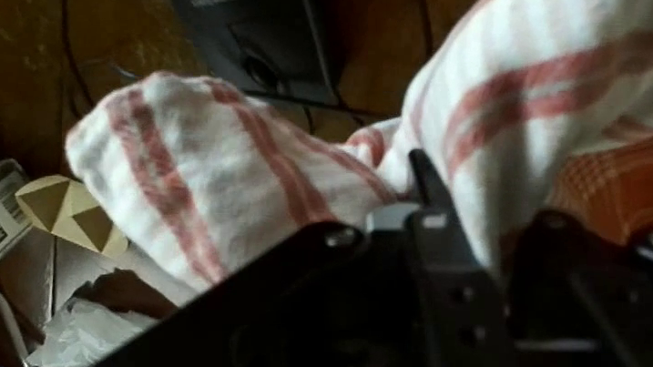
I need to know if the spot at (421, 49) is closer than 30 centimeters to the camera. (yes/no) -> Yes
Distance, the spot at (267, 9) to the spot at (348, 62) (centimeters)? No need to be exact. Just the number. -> 4
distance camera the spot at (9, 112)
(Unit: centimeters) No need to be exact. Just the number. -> 38
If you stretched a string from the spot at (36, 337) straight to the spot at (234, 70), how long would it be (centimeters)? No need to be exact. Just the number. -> 38
